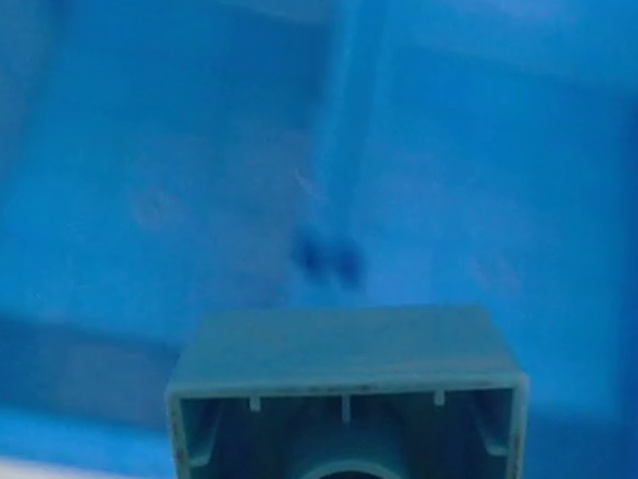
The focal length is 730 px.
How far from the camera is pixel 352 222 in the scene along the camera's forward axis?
20.7 cm

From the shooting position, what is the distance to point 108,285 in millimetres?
305

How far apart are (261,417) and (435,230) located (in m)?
0.26

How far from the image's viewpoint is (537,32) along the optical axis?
1.131ft

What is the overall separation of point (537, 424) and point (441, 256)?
83 mm

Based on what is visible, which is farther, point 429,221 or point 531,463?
point 429,221

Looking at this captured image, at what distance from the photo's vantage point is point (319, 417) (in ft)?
0.22

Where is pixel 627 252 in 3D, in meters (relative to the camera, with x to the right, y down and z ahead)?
(0.138, 0.006, 0.321)

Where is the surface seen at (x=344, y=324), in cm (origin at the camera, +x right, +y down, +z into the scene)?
(0.3, 0.9, 7.6)

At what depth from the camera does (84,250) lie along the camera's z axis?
309 mm

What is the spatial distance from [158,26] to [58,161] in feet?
0.27

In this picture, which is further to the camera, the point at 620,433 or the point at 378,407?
the point at 620,433

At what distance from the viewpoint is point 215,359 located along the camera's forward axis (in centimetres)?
6.7

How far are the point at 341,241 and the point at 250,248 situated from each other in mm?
116

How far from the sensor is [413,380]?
6.1 cm

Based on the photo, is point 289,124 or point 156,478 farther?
point 289,124

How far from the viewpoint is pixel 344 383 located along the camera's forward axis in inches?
2.41
